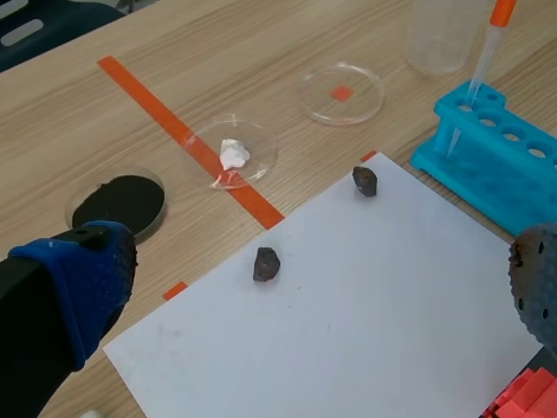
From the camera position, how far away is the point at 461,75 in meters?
0.512

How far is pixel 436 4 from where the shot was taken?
1.487 ft

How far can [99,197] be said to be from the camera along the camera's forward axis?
42.7cm

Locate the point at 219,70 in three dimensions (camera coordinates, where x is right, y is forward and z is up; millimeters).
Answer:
(-67, 538, 156)

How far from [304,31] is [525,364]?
43.8 centimetres

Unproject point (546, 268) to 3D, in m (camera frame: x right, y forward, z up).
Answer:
(0.056, 0.096, -0.012)

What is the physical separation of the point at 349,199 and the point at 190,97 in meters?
0.216

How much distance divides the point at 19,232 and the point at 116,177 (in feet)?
0.319

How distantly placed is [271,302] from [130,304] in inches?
4.33

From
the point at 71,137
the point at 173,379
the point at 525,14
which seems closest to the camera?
the point at 173,379

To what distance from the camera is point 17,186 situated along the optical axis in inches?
17.47

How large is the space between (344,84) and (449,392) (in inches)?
13.06

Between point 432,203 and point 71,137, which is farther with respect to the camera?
point 71,137

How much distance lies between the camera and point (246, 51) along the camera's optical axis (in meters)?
0.558

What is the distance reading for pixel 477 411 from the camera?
0.296m

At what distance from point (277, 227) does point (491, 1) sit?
0.428 metres

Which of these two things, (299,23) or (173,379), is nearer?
(173,379)

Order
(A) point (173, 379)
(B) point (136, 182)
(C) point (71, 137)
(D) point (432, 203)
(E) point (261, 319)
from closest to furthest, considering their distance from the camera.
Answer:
(A) point (173, 379)
(E) point (261, 319)
(D) point (432, 203)
(B) point (136, 182)
(C) point (71, 137)

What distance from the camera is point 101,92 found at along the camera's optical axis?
0.525 meters

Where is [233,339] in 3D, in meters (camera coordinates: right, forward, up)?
(-0.033, 0.337, -0.096)

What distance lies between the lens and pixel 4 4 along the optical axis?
1086 mm

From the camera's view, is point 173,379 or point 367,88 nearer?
point 173,379

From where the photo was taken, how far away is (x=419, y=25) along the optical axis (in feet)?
1.589
